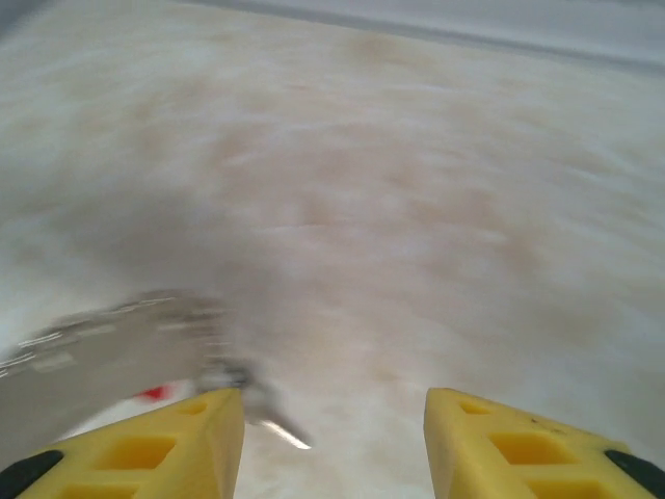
distance from camera to the surface at 485,288 (inches)? Digits only.
Answer: 11.3
Compute the depth of the surface at 342,266 in camera coordinates. Measure in inches. Digits only.
Answer: 12.4
Assess if the surface at 624,261 is at a larger distance from the camera than the surface at 443,128.
Answer: no
